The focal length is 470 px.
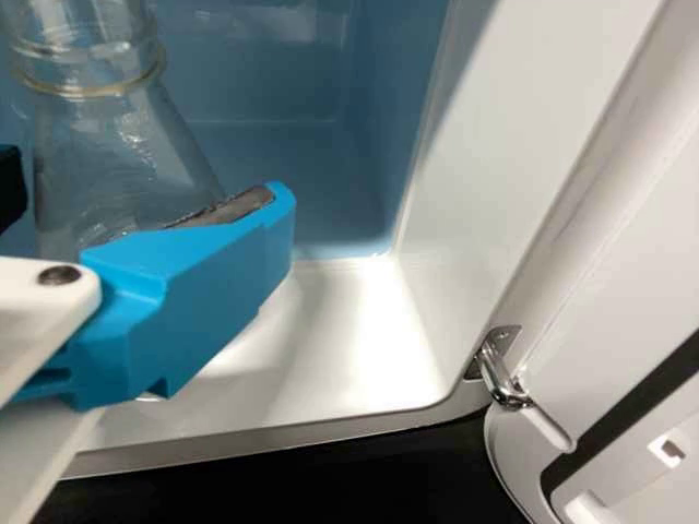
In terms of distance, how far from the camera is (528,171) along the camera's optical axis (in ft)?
0.42

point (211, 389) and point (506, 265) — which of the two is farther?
point (211, 389)

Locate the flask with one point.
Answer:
[99, 142]

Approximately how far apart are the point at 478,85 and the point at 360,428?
0.14 meters

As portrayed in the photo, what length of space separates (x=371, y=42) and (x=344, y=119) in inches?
2.51

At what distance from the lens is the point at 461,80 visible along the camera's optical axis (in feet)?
0.54

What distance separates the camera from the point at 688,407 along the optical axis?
11.8 cm

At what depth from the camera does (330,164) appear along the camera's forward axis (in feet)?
0.96

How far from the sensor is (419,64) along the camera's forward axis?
0.20 meters

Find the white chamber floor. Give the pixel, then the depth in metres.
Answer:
[328,350], 0.205 metres

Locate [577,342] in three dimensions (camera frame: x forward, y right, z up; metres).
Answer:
(0.138, 0.067, -0.023)

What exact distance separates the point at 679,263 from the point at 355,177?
196 millimetres

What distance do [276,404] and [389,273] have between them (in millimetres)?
87

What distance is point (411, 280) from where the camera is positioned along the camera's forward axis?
221 millimetres

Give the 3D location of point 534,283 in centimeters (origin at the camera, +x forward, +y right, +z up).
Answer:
(14.3, 5.7, -0.6)

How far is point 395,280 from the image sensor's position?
0.768ft

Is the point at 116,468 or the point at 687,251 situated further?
the point at 116,468

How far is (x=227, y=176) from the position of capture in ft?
0.91

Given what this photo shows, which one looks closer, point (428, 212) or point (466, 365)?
point (466, 365)
